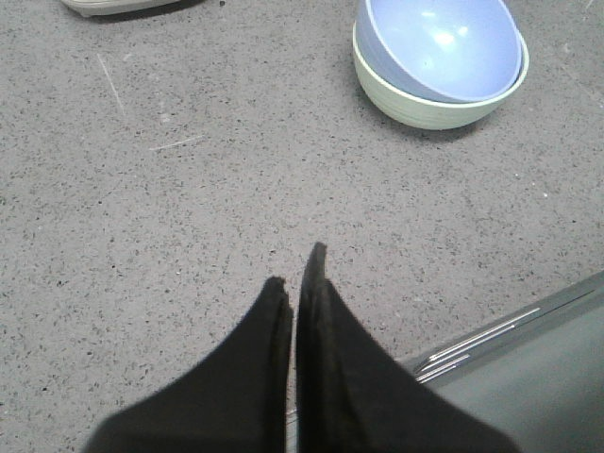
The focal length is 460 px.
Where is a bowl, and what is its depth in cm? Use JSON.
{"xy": [449, 51], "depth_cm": 40.7}
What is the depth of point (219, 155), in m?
0.356
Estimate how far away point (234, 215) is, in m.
0.329
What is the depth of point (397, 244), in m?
0.325
